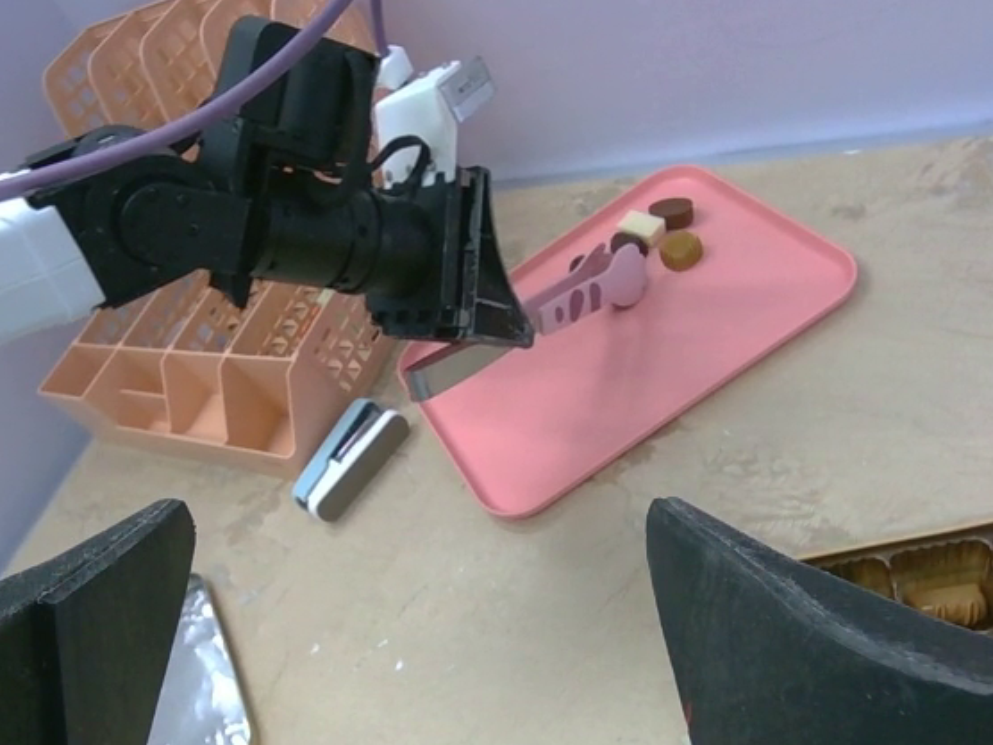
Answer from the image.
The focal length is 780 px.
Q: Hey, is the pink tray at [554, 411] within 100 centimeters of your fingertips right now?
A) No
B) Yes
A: B)
